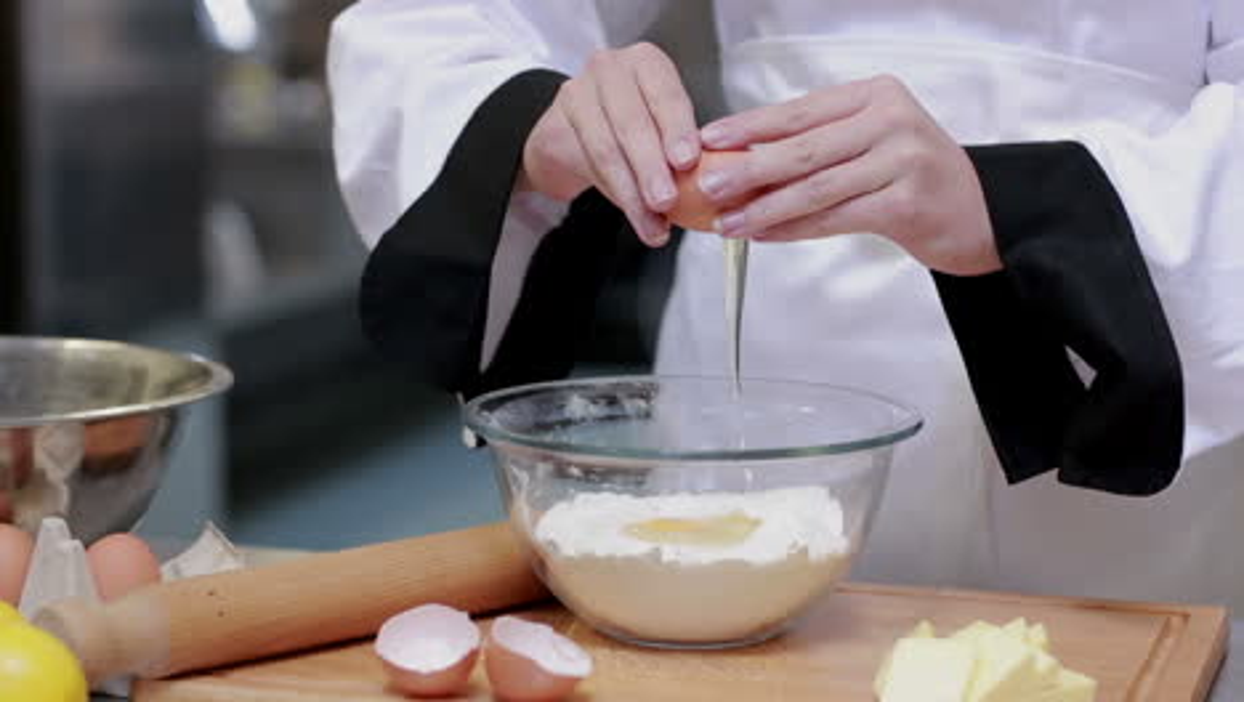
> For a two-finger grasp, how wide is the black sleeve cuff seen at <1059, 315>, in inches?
4.0 inches
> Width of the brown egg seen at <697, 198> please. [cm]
4.0 centimetres
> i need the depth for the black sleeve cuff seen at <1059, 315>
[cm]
154.2 centimetres
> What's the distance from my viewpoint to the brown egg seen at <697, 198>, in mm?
1532 millimetres
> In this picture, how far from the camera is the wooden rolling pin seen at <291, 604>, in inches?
59.5 inches
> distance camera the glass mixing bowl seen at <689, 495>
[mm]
1524 millimetres
